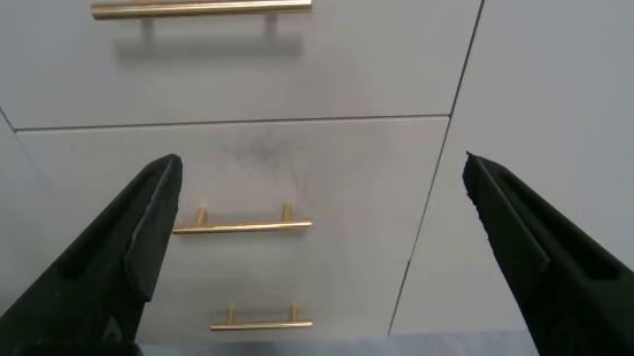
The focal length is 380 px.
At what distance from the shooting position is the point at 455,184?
40.8 cm

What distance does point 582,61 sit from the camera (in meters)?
0.32

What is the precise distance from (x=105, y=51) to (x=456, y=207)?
37.8 cm

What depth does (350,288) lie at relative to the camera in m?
0.55

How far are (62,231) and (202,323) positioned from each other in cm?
27.9

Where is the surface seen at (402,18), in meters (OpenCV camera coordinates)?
(0.062, -0.116, 0.276)

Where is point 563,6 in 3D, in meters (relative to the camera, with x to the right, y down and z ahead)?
(0.179, -0.126, 0.281)

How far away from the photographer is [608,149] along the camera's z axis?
0.39 meters

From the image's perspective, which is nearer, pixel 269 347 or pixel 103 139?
pixel 103 139

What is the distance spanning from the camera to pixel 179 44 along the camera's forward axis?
0.27m

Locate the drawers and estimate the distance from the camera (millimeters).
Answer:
[276,176], 376 millimeters

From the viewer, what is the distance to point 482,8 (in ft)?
0.91

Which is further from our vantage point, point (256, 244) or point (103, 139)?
point (256, 244)

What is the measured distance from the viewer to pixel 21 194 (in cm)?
36.9

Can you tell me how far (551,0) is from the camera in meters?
0.28

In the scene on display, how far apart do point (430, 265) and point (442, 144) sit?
0.22m

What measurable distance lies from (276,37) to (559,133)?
0.28 meters

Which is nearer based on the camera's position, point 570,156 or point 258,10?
point 258,10
